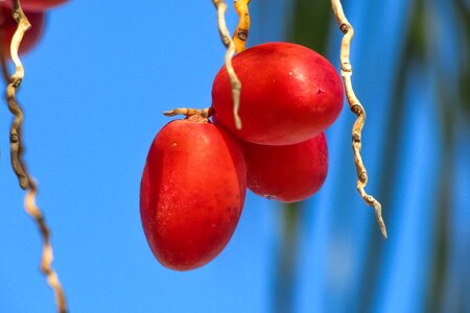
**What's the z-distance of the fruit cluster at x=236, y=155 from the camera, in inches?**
12 inches.

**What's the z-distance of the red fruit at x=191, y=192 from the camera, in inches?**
11 inches.

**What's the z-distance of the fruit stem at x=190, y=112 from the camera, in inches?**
12 inches.

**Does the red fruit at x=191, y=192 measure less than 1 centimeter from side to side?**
Nope.

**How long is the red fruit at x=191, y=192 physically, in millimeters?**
37 millimeters.

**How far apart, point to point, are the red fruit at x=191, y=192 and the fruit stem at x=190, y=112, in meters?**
0.03 meters.

